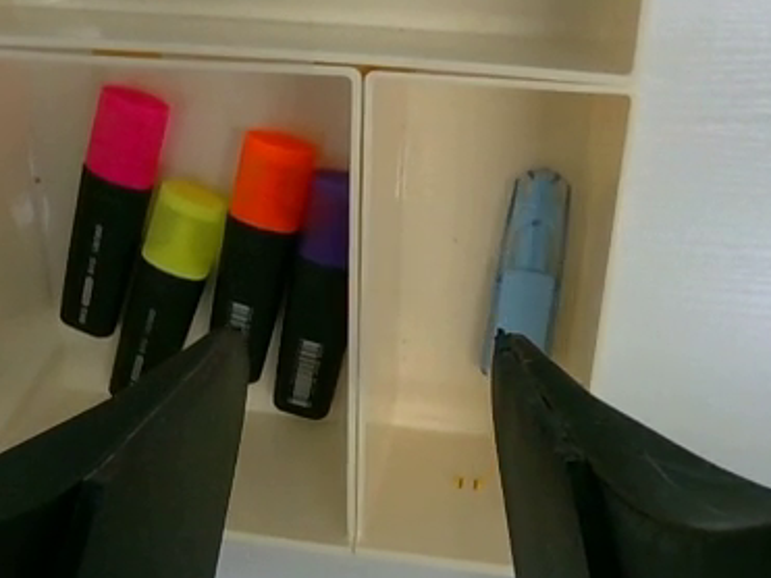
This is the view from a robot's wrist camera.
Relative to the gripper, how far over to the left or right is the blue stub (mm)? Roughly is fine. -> right by 54 mm
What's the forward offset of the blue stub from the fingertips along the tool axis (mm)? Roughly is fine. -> about 103 mm
